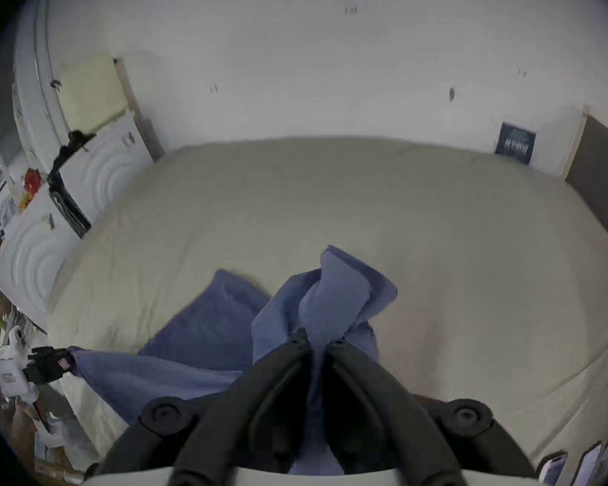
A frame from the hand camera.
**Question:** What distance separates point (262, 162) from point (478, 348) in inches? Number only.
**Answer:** 28.2

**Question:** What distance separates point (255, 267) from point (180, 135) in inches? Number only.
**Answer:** 45.1

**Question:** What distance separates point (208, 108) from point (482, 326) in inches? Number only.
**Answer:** 48.6

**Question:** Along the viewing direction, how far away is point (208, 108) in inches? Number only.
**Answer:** 33.0

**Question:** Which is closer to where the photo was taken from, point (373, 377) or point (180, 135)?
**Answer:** point (373, 377)

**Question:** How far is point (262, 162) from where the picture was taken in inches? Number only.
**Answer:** 25.9

